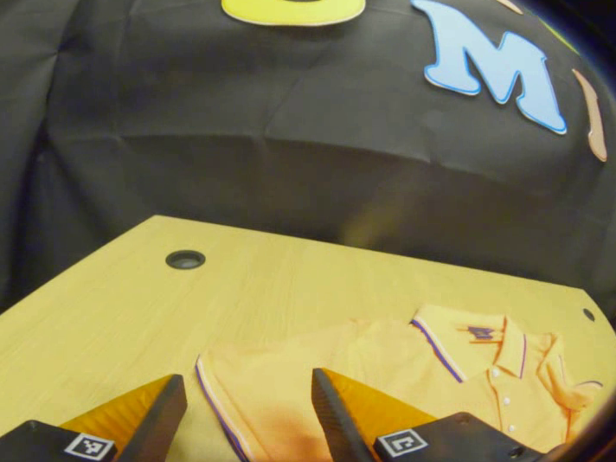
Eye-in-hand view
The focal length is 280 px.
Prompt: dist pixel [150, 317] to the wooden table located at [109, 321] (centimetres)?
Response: 4 cm

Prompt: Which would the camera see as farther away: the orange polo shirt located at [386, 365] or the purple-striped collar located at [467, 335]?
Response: the purple-striped collar

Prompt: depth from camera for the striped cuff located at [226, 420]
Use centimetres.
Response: 14 cm

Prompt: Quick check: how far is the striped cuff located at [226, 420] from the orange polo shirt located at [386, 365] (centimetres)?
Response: 15 cm

